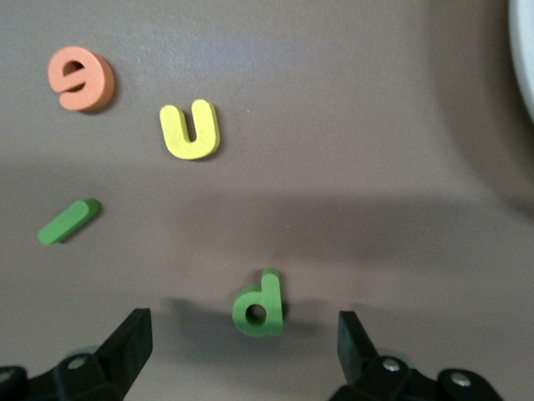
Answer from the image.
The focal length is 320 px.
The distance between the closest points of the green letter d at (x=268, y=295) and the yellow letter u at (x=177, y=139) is 5.9 centimetres.
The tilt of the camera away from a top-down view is 12 degrees.
